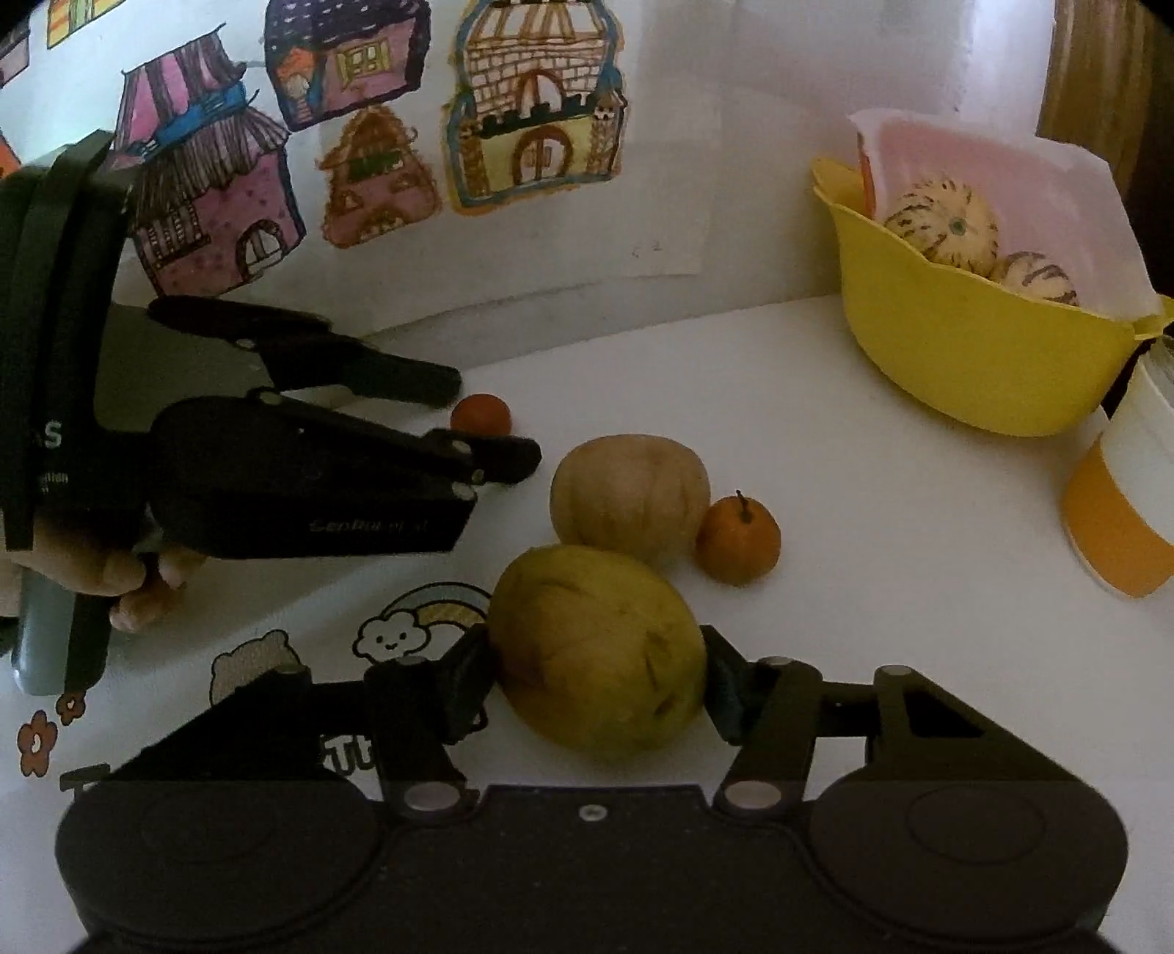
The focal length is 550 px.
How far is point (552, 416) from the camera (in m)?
0.239
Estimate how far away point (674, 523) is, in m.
0.155
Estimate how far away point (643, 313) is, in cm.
28.4
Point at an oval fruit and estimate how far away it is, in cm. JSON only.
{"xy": [601, 650], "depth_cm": 10.3}
